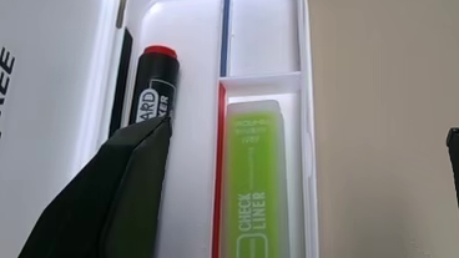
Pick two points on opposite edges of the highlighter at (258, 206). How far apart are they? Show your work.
Actual size ≈ 2.5 cm
Opposite edges: (221, 206), (287, 206)
Size in pixels = 287 - 221 = 66 px
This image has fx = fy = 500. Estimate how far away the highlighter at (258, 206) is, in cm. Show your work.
Distance from the camera = focal length * actual size / size in pixels = 500 * 2.5 / 66 = 18.9 cm
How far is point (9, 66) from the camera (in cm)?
17.5
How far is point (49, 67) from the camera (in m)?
0.194
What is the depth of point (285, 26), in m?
0.239
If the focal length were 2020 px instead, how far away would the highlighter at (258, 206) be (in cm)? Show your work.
Distance from the camera = focal length * actual size / size in pixels = 2020 * 2.5 / 66 = 76.5 cm
